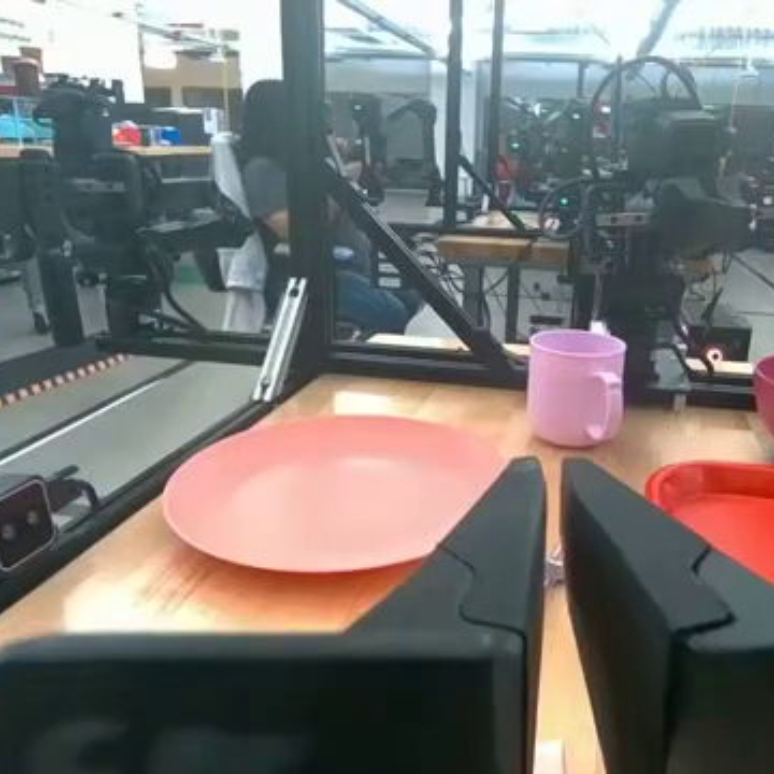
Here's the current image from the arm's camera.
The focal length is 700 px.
Does the pale pink mug span less than 6.1 centimeters in width? Answer yes or no.
No
If the camera stays put, does the pale pink mug need to go right or left to end up horizontally centred?
Left
